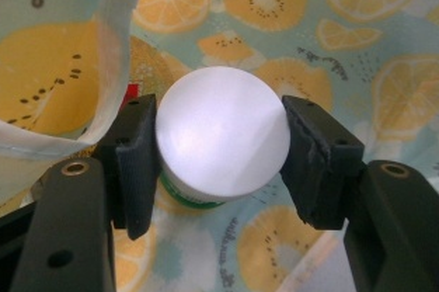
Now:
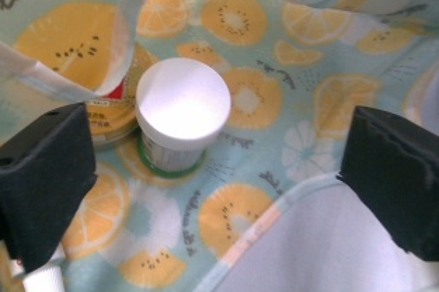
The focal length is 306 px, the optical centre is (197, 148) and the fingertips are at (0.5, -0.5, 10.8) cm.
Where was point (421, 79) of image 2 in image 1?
out of view
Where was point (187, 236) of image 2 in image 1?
[225, 276]
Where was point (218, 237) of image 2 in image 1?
[262, 277]
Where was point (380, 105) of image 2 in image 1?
out of view
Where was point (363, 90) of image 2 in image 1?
out of view
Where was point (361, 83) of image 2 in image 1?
[436, 66]
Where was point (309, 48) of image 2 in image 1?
[363, 26]
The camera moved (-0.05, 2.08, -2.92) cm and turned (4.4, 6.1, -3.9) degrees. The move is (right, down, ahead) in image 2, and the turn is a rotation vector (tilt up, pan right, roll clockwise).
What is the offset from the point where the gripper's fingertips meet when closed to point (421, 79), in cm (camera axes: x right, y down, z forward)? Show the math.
Match in image 1: out of view, so can't triangulate
Estimated depth ≈ 18.6 cm
Right of the camera ≈ 13.8 cm
Down from the camera ≈ -4.3 cm
Offset = (right, down, depth) − fingertips = (13.8, -4.3, 18.6) − (0.5, -0.5, 10.8) = (13.3, -3.8, 7.8) cm
Between the fingers? no
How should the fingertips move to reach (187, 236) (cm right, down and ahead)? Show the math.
Match in image 1: (225, 276)
Lens distortion: small
Without the rotation = (225, 276) rotated by (-4.4, -6.1, 3.9) degrees = (183, 305)
Disparity in y = 305 − 236 = 69 px
Pixels from centre = 305 − 148 = 157 px
Depth = (focal length × move down − pixels from centre × move ahead) / disparity = (306 × 2.08 − 157 × (-2.92)) / 69 = (636.48 − (-458.44)) / 69 = 1094.92 / 69 = 15.9 cm
Right of the camera = (x − centre x) × depth / focal length = (187 − 197) × 15.9 / 306 = -0.5 cm
Down from the camera = (y − centre y) × depth / focal length = (236 − 148) × 15.9 / 306 = 4.6 cm
Offset = (right, down, depth) − fingertips = (-0.5, 4.6, 15.9) − (0.5, -0.5, 10.8) = (-1.0, 5.1, 5.1) cm
Between the fingers? no
